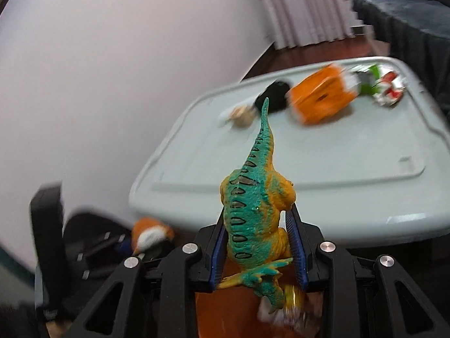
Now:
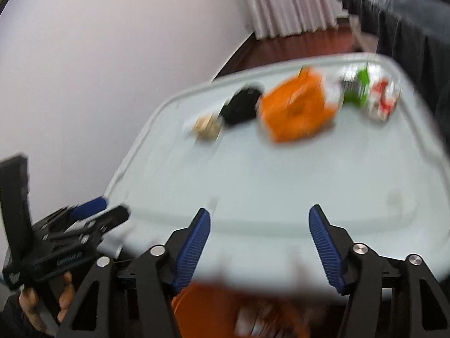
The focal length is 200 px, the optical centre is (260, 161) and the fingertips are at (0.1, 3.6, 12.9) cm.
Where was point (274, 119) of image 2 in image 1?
[303, 103]
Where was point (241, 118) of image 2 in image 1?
[272, 109]
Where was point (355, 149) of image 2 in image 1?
[371, 126]
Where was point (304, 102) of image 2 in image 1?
[327, 91]
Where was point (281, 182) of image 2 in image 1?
[310, 153]
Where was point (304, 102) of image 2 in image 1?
[327, 90]
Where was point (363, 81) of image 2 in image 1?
[375, 73]
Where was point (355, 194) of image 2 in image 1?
[371, 160]
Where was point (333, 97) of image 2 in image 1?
[351, 83]
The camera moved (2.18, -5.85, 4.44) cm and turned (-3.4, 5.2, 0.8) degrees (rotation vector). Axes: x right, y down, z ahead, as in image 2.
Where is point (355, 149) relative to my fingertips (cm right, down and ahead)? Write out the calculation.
Same point in image 1: (371, 126)
Lens distortion: too large to triangulate
Depth ≈ 24.3 cm
Right of the camera ≈ 12.5 cm
Down from the camera ≈ -1.6 cm
From the fingertips = (right, down, depth) − fingertips = (12.5, -1.6, 24.3) − (0.1, 3.6, 12.9) = (12.4, -5.2, 11.4) cm
Is that point where the fingertips would close? no
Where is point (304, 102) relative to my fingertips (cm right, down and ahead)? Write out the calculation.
Same point in image 1: (327, 91)
Lens distortion: too large to triangulate
Depth ≈ 25.6 cm
Right of the camera ≈ 5.9 cm
Down from the camera ≈ -7.9 cm
From the fingertips = (right, down, depth) − fingertips = (5.9, -7.9, 25.6) − (0.1, 3.6, 12.9) = (5.8, -11.5, 12.7) cm
Is that point where the fingertips would close? no
